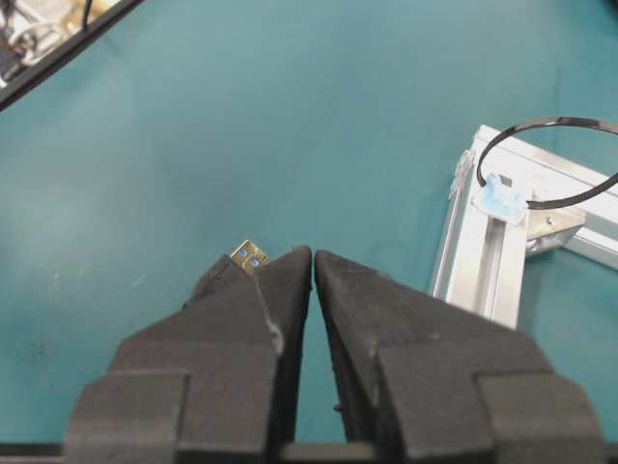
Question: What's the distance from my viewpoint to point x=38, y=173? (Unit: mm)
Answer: About 267 mm from the camera.

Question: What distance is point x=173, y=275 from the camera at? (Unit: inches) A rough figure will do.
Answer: Around 10 in.

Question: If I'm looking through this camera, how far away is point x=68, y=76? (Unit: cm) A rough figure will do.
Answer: It's roughly 31 cm from the lens.

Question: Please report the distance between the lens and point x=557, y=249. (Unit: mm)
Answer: Around 312 mm.

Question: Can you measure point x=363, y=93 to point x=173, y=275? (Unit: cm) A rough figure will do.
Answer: About 16 cm.

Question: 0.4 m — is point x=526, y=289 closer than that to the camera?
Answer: Yep.

